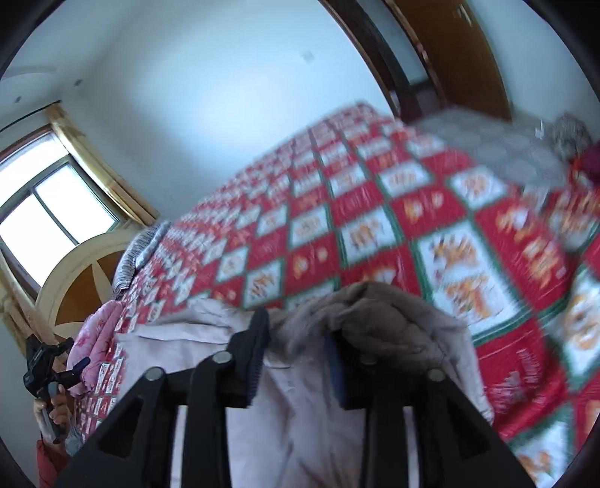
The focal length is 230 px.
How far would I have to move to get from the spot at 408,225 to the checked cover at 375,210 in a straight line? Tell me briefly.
Close to 7.1 cm.
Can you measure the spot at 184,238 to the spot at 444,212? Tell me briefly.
97.3 cm or so.
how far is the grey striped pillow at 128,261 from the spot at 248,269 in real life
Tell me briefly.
approx 124.8 cm
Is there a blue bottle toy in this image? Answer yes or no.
No
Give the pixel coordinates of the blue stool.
I can't find the blue stool in this picture.
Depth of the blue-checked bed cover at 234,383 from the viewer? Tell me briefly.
No blue-checked bed cover in view, so I can't say.
